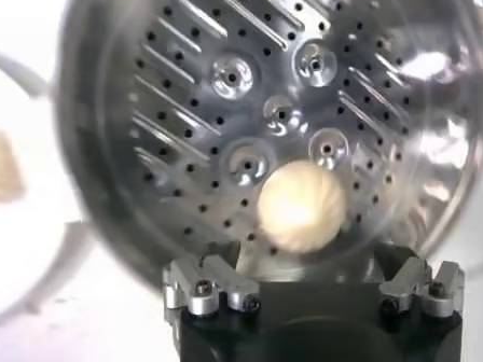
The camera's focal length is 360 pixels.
Prompt: Please tell me the depth of the baozi near (302, 207) as seen from the camera. Measure in inches. Leave out the unit.
Response: 10.9

Prompt: Is the baozi near (302, 207)'s width under 1 inch?
Response: No.

Prompt: camera to the tray near (267, 74) distance pls
Measure in inches. Leave out the unit.
Response: 11.8

